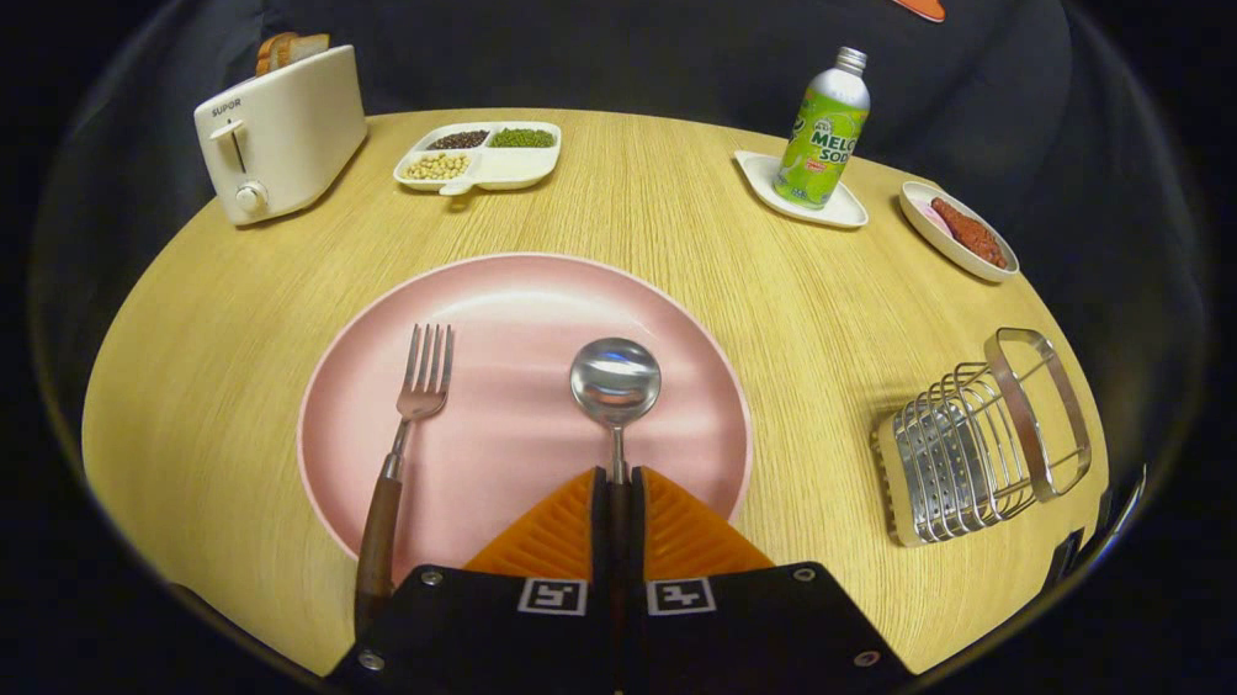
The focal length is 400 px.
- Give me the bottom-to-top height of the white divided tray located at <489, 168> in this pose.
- 1.9 centimeters
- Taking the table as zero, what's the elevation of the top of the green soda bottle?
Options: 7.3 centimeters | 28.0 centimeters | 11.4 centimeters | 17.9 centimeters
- 17.9 centimeters
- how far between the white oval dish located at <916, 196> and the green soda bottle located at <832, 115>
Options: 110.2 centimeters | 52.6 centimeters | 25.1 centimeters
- 25.1 centimeters
